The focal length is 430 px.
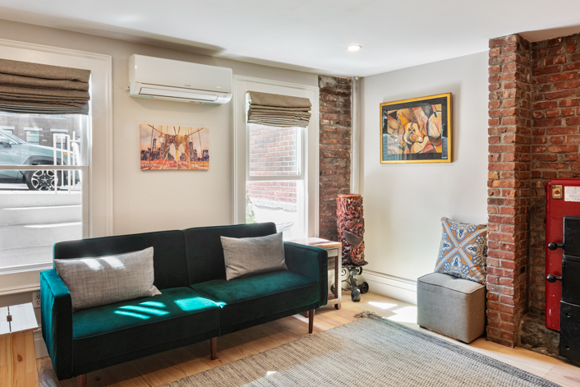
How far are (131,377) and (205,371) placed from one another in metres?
0.50

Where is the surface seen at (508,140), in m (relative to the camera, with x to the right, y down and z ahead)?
(1.73, -0.42, 3.37)

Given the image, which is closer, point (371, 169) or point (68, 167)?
point (68, 167)

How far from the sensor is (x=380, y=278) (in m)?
4.78

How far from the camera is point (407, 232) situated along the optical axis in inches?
178

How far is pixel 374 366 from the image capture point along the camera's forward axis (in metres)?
3.01

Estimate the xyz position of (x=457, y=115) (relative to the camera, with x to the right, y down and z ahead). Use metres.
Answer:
(1.59, -0.74, 4.06)

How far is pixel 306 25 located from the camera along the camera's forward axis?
10.5ft

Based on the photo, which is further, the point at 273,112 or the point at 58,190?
the point at 273,112

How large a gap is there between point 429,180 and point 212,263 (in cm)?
230

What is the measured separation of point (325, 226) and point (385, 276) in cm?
89

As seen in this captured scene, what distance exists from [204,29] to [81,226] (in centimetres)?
181

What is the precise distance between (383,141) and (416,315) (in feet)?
6.23

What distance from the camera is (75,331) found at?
2.46 metres

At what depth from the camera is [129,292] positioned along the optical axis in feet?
9.72

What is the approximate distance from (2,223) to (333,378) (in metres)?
2.61

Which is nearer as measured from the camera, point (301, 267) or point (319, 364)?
point (319, 364)

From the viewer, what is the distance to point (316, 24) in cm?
317

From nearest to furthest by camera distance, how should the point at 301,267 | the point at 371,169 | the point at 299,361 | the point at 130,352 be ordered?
the point at 130,352, the point at 299,361, the point at 301,267, the point at 371,169

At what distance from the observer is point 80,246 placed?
312 cm

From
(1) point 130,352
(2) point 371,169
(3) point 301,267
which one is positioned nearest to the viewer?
(1) point 130,352

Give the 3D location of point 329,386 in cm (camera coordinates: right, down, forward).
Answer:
(26, 127, 274)

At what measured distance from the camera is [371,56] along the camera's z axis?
4.05 m
